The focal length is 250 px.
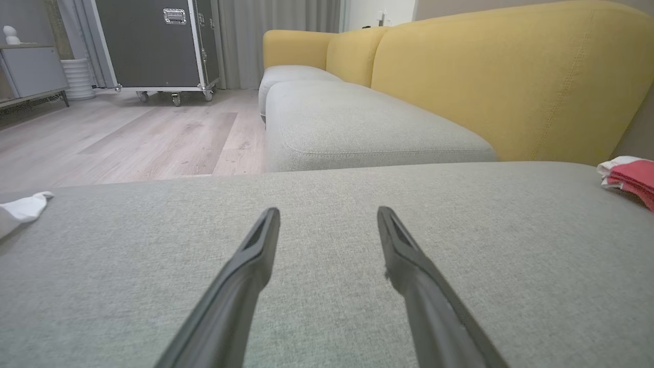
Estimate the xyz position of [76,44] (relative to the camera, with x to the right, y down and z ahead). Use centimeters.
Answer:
(-253.2, -153.2, 235.8)

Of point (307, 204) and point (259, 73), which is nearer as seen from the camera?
point (307, 204)

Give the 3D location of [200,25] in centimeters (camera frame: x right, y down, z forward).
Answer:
(-107.4, -144.0, 206.1)

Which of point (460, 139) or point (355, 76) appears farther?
point (355, 76)

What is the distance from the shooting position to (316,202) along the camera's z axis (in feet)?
0.82

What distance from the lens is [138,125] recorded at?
1.67 metres

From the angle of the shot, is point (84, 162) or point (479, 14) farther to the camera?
point (84, 162)

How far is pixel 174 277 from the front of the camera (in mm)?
161

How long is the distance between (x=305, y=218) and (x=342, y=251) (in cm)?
5.3

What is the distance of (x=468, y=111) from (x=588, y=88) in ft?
0.94

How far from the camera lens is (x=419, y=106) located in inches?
39.88

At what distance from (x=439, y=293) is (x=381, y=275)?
0.348ft

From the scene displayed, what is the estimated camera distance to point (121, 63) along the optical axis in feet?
6.34

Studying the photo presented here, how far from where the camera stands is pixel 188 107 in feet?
7.17

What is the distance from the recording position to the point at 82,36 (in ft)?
8.05

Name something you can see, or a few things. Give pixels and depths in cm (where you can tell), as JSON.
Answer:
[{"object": "wheeled case", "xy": [154, 46], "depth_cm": 192.9}, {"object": "garment", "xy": [631, 176]}, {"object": "grey seat", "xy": [348, 128], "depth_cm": 58.1}]

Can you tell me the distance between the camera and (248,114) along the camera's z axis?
81.09 inches

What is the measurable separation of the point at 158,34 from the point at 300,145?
2192 mm
